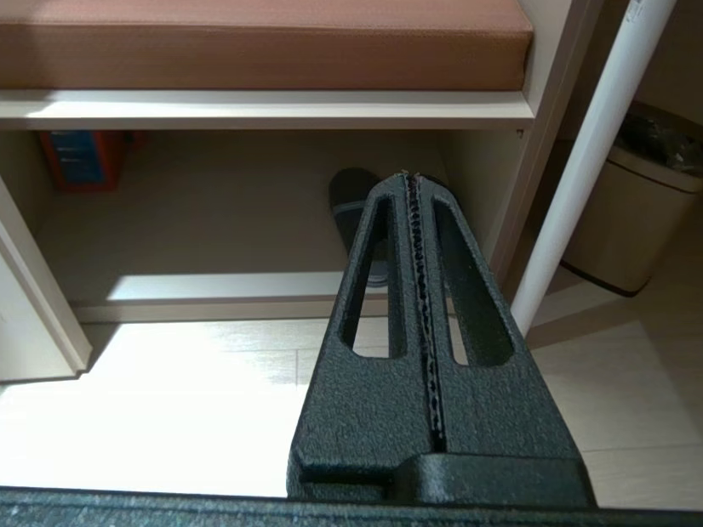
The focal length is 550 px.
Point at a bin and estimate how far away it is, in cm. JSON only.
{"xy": [665, 155], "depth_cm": 83.6}
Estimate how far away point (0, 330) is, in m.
0.753
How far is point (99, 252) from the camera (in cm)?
95.9
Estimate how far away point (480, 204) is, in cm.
90.6
